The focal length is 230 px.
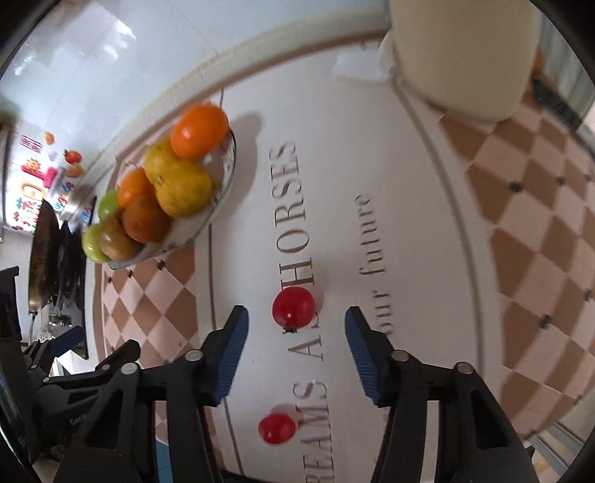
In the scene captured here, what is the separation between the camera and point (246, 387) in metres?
0.178

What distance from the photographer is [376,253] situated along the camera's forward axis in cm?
16.5

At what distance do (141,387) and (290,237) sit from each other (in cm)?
15.5

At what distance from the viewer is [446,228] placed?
0.148 meters

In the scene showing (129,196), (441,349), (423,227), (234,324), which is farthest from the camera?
(129,196)

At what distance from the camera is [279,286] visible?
0.186 metres

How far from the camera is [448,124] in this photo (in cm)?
15.9

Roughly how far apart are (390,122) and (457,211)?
4.07 inches

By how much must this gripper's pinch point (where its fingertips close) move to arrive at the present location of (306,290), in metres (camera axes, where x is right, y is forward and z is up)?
(0.006, 0.034, 0.009)

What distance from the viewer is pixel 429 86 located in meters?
0.148

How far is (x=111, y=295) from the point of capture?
0.288 metres

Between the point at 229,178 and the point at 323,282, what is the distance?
12.2cm

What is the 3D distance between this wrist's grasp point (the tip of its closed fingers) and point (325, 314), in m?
0.046

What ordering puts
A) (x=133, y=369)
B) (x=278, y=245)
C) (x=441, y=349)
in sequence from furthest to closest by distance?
(x=278, y=245) → (x=441, y=349) → (x=133, y=369)

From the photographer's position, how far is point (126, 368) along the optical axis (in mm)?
61

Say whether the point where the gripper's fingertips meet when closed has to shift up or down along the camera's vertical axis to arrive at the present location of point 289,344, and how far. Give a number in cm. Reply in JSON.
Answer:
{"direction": "down", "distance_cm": 3.7}

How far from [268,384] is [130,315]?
9.01 inches

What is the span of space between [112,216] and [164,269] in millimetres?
98

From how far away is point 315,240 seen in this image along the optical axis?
183 mm

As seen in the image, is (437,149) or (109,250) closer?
(437,149)

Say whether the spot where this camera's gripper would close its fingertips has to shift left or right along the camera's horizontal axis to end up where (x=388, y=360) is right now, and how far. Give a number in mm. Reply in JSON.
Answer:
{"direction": "right", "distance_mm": 33}

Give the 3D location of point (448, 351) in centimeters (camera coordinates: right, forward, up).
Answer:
(11.1, 13.0, -7.2)

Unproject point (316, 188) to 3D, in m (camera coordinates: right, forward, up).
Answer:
(0.017, 0.192, 0.055)

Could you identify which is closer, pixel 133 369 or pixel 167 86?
pixel 133 369

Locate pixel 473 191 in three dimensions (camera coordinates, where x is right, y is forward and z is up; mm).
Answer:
(146, 143, 50)

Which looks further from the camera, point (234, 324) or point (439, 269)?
point (439, 269)

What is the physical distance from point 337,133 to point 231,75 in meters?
0.251
